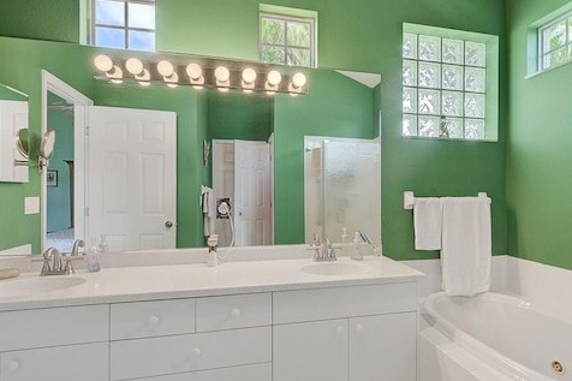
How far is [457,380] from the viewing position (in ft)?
4.96

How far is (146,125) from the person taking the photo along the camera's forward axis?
2099 millimetres

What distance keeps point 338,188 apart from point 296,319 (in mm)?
943

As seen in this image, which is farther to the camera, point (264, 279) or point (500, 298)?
point (500, 298)

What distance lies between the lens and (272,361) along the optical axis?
1671 millimetres

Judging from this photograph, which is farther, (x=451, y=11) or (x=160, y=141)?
(x=451, y=11)

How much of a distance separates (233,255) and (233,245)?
59 mm

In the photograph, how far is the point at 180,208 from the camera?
2120 mm

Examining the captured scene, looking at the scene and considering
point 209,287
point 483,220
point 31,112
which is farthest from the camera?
point 483,220

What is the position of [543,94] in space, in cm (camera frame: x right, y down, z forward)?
(179, -67, 222)

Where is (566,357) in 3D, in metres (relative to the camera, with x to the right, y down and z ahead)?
(1.61, 0.96, 1.81)

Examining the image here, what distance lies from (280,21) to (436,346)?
2.22m

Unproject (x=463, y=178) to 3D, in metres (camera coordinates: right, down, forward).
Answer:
(1.36, -0.09, 2.52)

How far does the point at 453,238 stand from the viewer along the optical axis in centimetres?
238

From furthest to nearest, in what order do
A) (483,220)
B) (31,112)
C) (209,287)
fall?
(483,220)
(31,112)
(209,287)

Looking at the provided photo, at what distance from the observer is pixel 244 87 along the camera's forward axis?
87.5 inches

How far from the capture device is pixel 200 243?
2.15m

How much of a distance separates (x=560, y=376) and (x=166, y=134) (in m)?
2.68

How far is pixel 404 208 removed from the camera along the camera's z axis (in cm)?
243

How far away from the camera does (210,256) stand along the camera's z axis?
2068mm

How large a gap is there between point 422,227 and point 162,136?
1.80 metres

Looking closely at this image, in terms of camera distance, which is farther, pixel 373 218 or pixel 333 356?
pixel 373 218

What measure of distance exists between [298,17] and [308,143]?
89 centimetres
